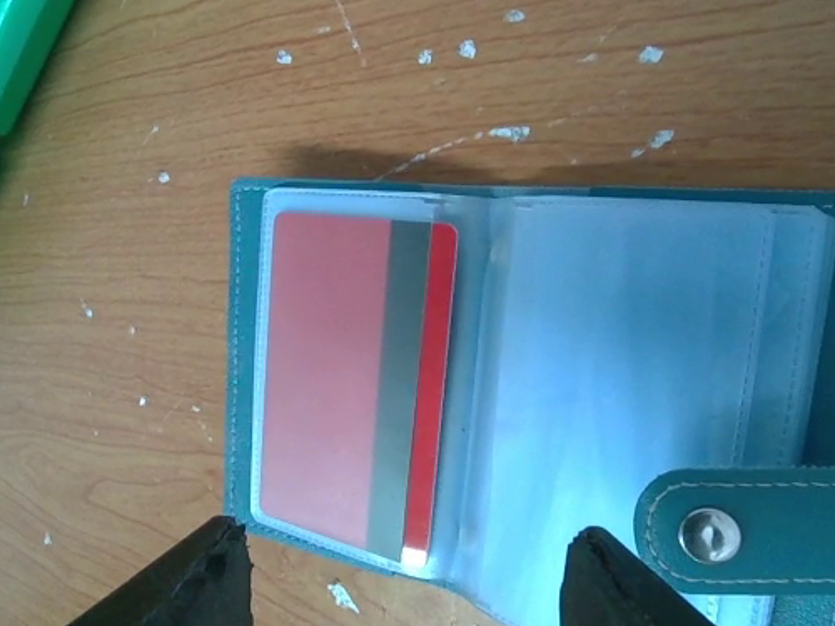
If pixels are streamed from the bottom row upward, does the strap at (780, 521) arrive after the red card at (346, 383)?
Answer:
No
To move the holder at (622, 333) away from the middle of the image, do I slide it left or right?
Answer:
Right
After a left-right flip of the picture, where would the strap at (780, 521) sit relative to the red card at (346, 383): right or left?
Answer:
Left
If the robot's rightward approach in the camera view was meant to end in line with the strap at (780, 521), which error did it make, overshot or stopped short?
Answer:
Stopped short
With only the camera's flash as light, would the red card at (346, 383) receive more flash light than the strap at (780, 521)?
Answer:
No
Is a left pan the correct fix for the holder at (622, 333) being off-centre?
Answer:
No
